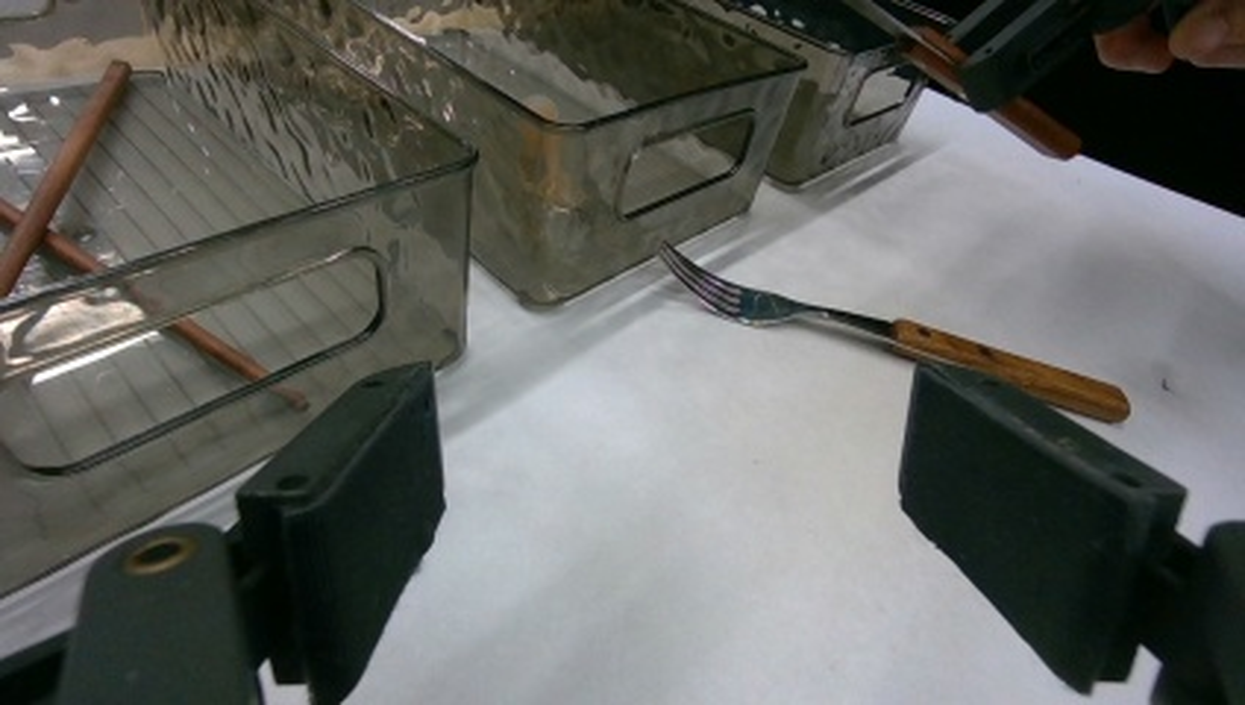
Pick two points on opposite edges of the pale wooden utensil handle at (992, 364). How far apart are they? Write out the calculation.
Physical size ≈ 9.9 cm
Opposite edges: (894, 332), (1128, 410)
Apparent size = √((1128 - 894)² + (410 - 332)²) = 247 px
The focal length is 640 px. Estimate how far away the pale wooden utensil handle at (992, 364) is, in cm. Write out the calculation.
Depth = focal length · physical size / apparent size = 640 · 9.9 / 247 = 25.7 cm
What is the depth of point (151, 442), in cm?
14.6
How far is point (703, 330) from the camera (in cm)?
25.6
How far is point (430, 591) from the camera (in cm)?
16.2
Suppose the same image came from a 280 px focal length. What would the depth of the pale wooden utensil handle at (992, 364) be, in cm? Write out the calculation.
Depth = focal length · physical size / apparent size = 280 · 9.9 / 247 = 11.2 cm
